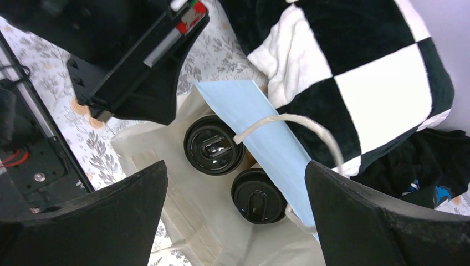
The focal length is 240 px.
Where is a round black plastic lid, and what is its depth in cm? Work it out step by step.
Pixel: (260, 201)
Edges: (238, 175), (275, 221)
Size in pixels = √((275 - 238)² + (221 - 175)²) = 59 px
Physical size ≈ 8.3 cm
Depth = focal length × physical size / size in pixels = 240 × 8.3 / 59 = 33.8 cm
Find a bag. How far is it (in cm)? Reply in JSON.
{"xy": [218, 239], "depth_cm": 30.0}
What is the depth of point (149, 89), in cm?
19.0
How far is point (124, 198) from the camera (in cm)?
9.3
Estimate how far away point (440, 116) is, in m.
0.49
